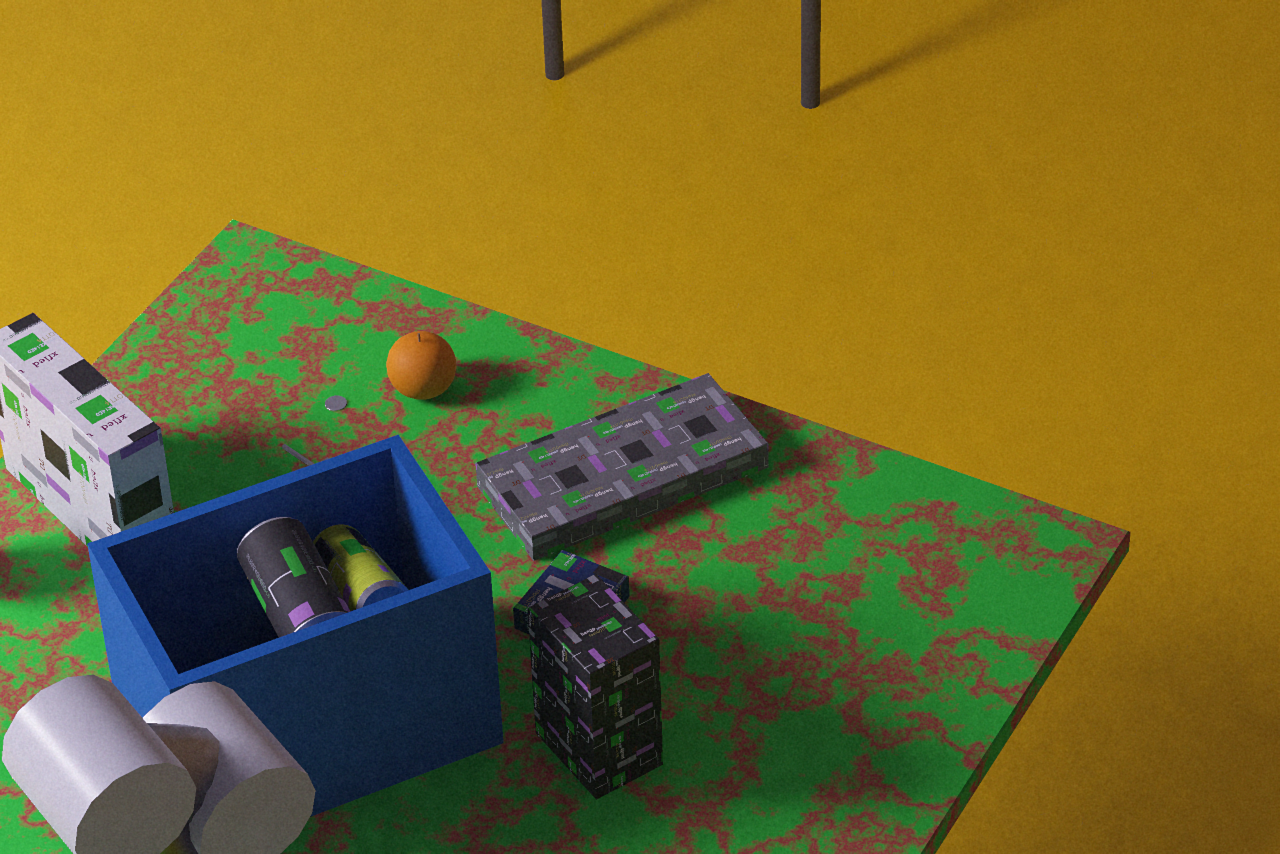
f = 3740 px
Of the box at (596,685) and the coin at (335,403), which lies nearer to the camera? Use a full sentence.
From the camera's viewpoint, the closer of the box at (596,685) and the coin at (335,403) is the box.
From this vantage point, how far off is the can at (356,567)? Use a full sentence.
The estimated depth of the can at (356,567) from the camera is 3.32 meters.
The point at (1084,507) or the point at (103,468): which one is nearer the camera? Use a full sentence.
The point at (1084,507) and the point at (103,468) differ in depth, and the closer of them is the point at (103,468).
